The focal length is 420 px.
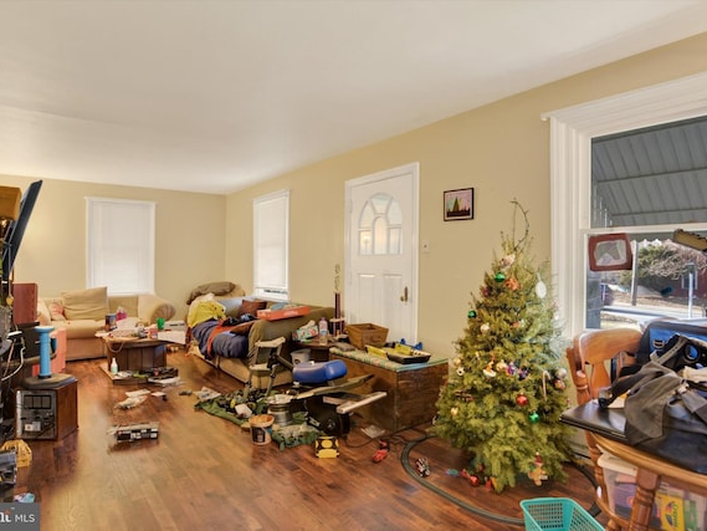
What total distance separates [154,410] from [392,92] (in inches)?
127

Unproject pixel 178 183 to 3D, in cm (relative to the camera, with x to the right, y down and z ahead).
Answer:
(-274, -128, 664)

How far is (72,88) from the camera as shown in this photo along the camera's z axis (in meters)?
3.04

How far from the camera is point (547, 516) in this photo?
1744 millimetres

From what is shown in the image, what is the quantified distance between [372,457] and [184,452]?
1.26 metres

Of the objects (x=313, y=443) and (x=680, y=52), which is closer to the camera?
(x=680, y=52)

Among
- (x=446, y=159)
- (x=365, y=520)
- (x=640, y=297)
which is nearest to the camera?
(x=365, y=520)

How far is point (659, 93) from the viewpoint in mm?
2430

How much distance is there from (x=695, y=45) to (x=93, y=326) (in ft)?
21.0

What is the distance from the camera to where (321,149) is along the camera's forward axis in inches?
182

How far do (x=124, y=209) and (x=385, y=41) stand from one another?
5878 mm

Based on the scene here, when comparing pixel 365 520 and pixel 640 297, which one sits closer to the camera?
pixel 365 520

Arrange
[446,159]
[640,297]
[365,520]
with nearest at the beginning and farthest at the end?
[365,520] < [640,297] < [446,159]

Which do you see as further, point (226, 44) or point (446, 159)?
point (446, 159)

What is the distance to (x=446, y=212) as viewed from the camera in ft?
11.8

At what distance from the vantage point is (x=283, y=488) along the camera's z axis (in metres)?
2.39

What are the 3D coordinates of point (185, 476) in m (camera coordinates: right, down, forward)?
(-0.99, 1.25, 2.51)

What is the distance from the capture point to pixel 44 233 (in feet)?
20.3

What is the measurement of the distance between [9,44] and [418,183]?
298 cm

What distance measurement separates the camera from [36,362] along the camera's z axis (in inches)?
125

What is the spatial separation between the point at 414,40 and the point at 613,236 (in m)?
1.73

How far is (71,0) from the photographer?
2017 mm

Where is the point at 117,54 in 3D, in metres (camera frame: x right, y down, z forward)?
(-1.41, -1.26, 2.52)
